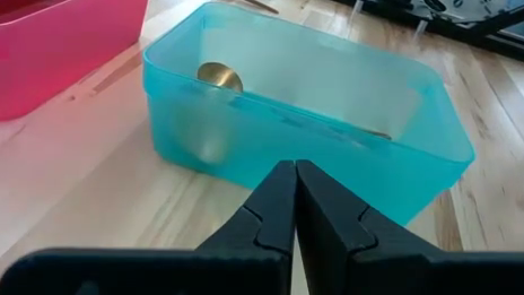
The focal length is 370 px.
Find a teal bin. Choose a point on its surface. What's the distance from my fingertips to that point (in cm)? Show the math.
Where the fingertips would meet: pixel (298, 178), depth ≈ 11.0 cm
Teal bin: pixel (307, 122), depth ≈ 18.5 cm
Forward = object depth − fingertip depth = 18.5 − 11.0 = 7.5 cm
Right of the fingertips ≈ 1.2 cm
Down from the fingertips ≈ -1.5 cm
Distance = √(forward² + right² + down²) = √(7.5² + 1.2² + (-1.5)²) = 7.7 cm
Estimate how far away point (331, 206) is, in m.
0.074
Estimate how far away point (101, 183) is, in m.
0.204
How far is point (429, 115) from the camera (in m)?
0.254
